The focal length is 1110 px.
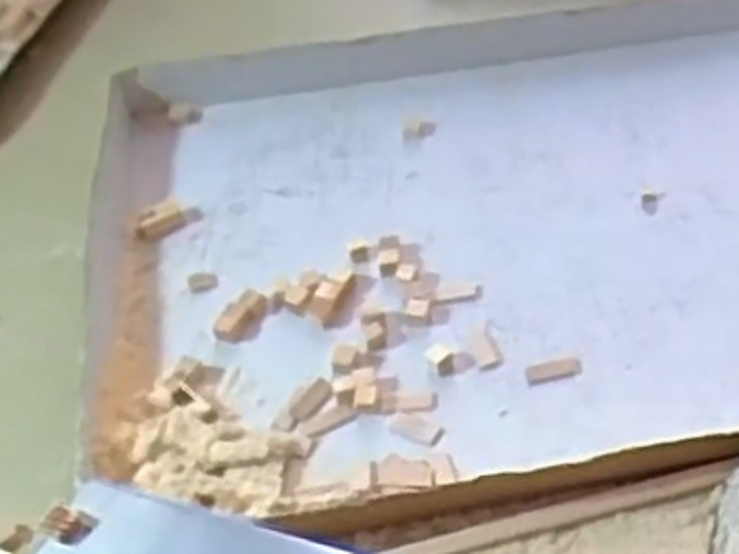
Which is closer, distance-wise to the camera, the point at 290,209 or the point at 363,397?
the point at 363,397

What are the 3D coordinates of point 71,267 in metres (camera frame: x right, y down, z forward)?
(-0.155, -0.003, 0.621)

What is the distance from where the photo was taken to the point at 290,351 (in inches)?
21.69

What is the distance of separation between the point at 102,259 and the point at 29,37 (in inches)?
8.94

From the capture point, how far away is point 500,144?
62.9cm

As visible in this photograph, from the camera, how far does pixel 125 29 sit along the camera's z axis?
77.4 centimetres

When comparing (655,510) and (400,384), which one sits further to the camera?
(400,384)

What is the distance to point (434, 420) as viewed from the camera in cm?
51.4

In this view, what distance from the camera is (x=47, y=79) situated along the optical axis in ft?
2.428

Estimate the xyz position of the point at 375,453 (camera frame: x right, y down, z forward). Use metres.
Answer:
(0.003, 0.080, 0.504)

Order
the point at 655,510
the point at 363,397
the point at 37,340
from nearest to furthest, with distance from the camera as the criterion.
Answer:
1. the point at 655,510
2. the point at 363,397
3. the point at 37,340

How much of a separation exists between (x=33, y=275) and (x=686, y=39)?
1.289 feet

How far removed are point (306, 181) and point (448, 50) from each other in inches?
4.72

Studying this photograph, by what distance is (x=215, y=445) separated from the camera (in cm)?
50.3

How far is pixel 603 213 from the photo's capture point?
0.588m

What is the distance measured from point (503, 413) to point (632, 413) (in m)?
0.060

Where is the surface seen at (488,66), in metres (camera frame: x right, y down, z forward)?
(0.072, -0.125, 0.670)

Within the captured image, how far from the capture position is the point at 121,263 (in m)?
0.598

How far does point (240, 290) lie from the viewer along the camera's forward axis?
0.580 meters

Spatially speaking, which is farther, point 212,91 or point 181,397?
point 212,91

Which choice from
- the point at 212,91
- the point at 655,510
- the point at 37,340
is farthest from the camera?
the point at 212,91

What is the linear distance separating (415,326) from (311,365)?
2.13 inches

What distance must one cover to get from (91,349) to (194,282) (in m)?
0.067
